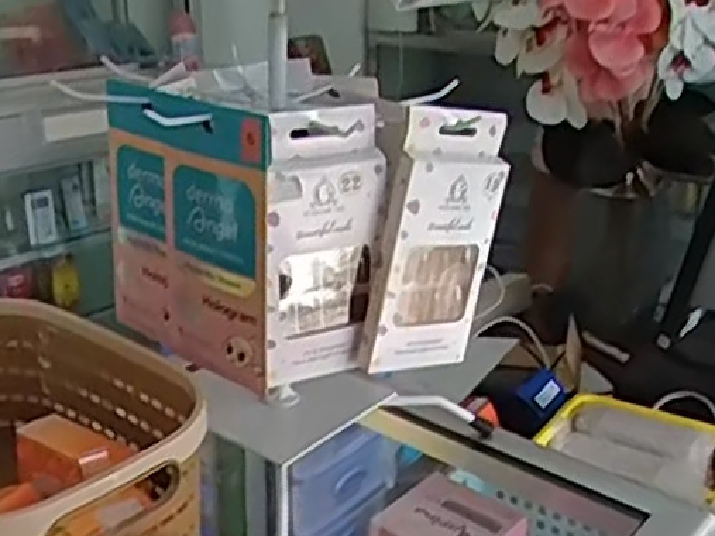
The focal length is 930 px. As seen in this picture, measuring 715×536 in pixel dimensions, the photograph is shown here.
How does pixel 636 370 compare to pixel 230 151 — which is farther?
pixel 636 370

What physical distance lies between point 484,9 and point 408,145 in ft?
2.85

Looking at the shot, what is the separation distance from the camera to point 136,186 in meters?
0.52

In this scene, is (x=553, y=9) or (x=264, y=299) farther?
(x=553, y=9)

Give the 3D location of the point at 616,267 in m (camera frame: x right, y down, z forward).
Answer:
(0.369, -0.001, 1.308)

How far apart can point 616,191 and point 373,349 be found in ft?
2.63

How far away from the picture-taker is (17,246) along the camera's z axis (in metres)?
1.96

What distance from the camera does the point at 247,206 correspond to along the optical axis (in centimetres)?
45.2

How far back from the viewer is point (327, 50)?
285.0cm

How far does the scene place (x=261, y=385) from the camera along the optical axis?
476 mm

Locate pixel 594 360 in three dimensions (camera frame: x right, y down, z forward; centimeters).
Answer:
(31.6, 12.3, 122.8)

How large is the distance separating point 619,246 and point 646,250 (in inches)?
1.61

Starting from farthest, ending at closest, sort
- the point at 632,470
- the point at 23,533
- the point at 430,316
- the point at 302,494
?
the point at 632,470, the point at 302,494, the point at 430,316, the point at 23,533

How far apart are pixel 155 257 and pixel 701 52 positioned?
0.88 metres

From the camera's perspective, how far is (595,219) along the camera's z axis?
128.1 centimetres

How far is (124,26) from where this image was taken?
241.9 cm

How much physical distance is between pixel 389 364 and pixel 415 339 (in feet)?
0.07

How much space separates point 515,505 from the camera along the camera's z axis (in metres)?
0.63

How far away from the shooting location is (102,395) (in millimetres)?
528

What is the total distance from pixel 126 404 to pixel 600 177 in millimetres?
884

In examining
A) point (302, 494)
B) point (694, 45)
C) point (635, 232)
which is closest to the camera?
point (302, 494)

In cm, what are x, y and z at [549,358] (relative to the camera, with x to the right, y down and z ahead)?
(25.5, 12.1, 122.6)

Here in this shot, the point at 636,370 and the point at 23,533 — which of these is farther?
the point at 636,370
